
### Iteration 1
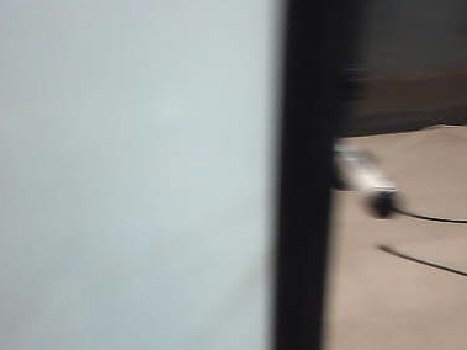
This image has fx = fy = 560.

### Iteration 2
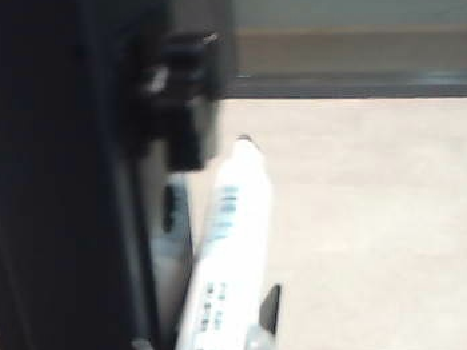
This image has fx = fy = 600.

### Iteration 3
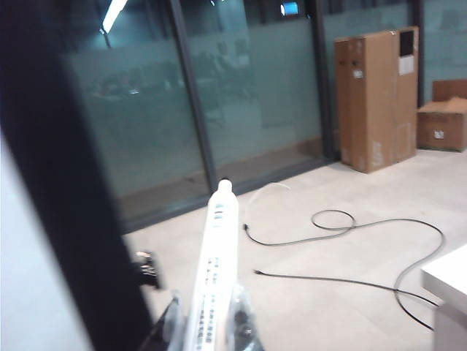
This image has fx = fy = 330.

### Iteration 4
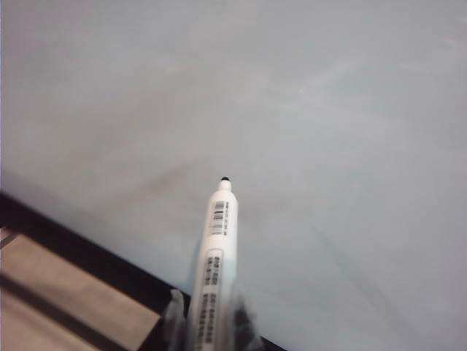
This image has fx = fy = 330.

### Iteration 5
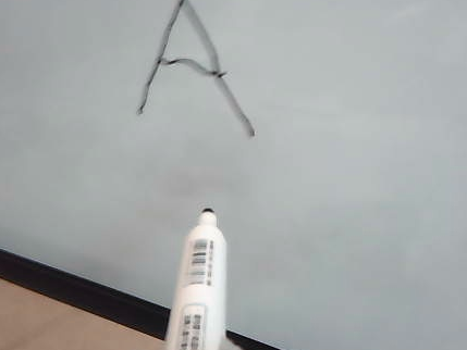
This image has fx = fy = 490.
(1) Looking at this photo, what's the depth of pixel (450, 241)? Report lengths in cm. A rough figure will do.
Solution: 35 cm
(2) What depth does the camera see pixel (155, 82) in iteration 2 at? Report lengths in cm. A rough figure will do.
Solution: 9 cm
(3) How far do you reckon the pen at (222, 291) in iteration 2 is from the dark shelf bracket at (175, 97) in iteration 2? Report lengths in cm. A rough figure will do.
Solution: 5 cm
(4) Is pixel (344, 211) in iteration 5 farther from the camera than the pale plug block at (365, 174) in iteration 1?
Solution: Yep
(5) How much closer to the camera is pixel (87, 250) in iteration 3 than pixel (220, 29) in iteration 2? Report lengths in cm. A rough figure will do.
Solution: 197 cm
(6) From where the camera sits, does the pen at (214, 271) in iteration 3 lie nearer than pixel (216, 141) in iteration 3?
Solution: Yep
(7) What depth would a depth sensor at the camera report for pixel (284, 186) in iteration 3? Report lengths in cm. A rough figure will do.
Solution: 263 cm
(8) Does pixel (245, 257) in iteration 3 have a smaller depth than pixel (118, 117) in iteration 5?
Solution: Nope
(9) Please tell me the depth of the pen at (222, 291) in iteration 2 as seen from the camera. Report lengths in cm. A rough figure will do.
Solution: 12 cm
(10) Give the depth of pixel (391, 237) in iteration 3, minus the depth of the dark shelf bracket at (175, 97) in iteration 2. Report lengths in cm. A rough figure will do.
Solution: 165 cm
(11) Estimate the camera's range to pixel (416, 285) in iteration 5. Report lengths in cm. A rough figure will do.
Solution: 38 cm
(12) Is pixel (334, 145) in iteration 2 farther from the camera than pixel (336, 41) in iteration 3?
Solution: Nope
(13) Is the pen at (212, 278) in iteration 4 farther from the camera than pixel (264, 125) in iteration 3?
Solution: Nope
